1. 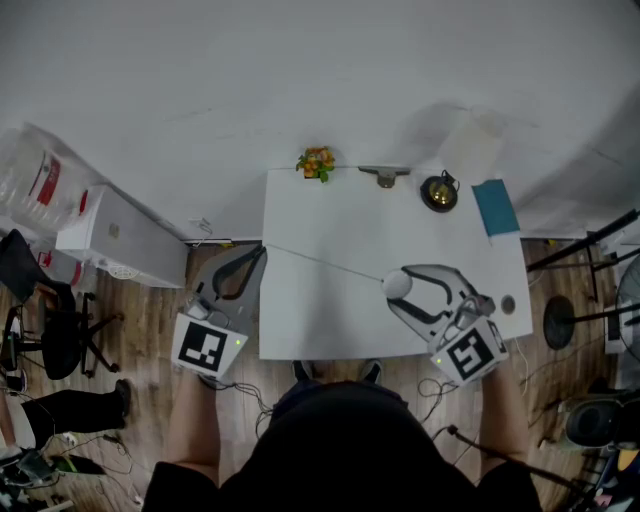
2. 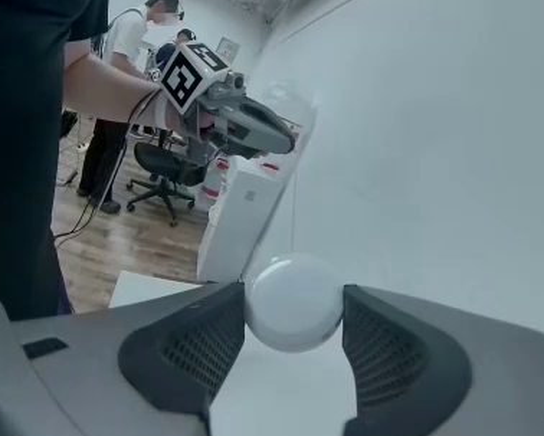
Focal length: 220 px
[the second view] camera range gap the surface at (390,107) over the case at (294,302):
52.4 centimetres
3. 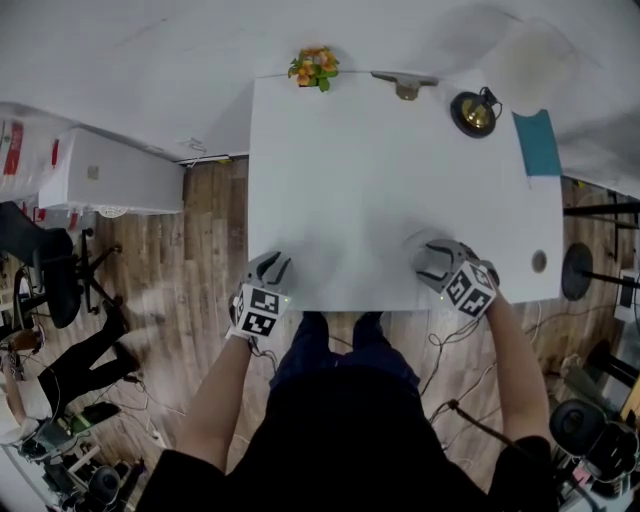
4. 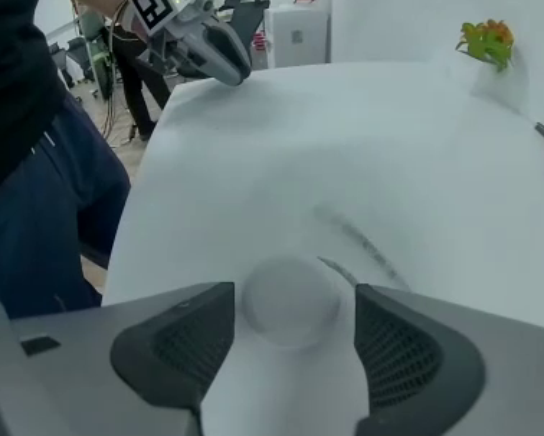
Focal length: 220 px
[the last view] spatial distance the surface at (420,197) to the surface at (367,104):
17.3 centimetres
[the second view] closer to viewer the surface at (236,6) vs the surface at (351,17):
the surface at (351,17)
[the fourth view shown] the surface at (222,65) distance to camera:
26.3 centimetres
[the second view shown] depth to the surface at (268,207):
132.6 centimetres
